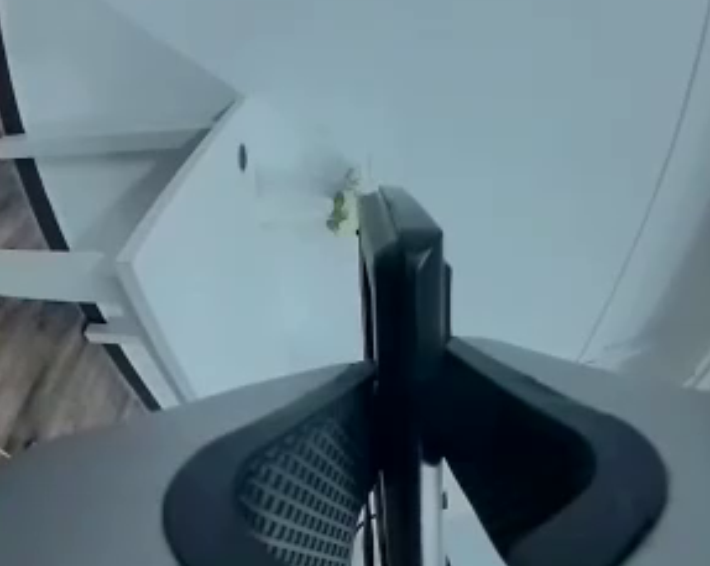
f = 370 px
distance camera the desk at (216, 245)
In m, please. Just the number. 0.726
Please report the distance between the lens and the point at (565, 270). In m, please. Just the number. 1.439
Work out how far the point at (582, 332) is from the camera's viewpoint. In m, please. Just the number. 1.803
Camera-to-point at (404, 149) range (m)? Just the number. 0.997
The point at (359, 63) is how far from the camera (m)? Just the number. 0.817
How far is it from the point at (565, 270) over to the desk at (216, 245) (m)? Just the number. 1.345
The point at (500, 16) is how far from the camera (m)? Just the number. 0.732
